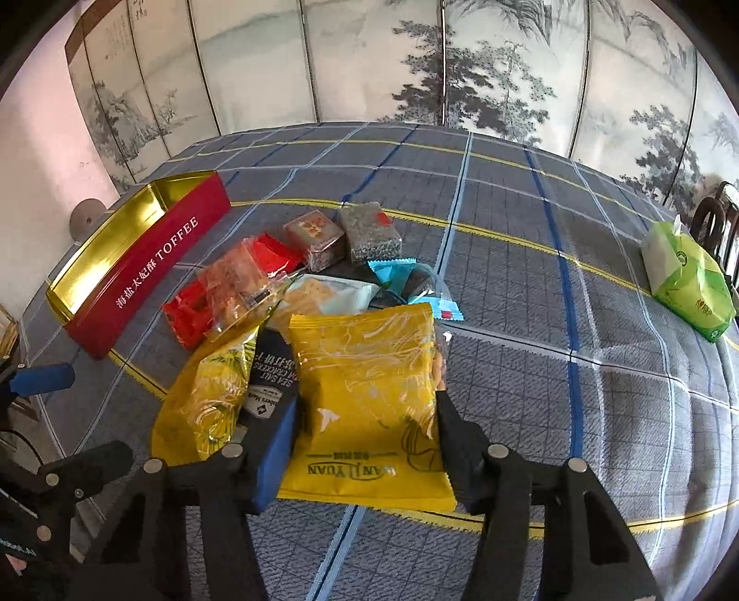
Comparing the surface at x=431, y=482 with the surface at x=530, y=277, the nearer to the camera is the surface at x=431, y=482.
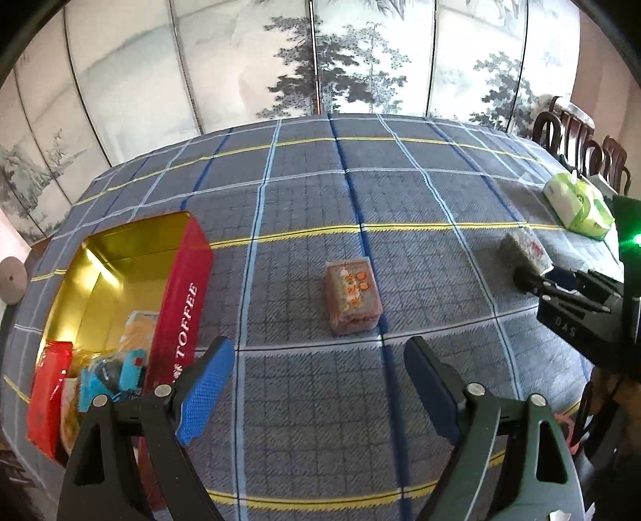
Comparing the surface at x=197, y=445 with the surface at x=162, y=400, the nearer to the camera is the surface at x=162, y=400.
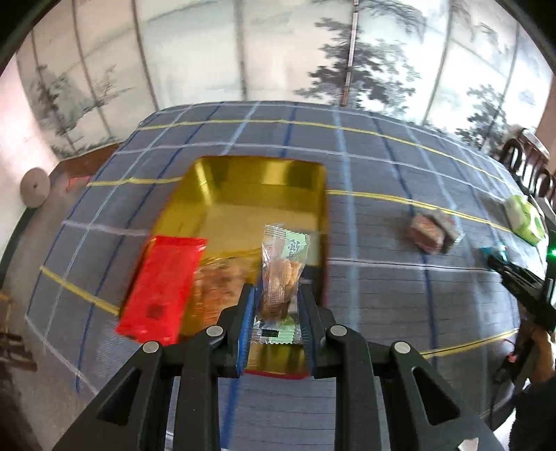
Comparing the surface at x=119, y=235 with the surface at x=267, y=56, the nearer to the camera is the surface at x=119, y=235.
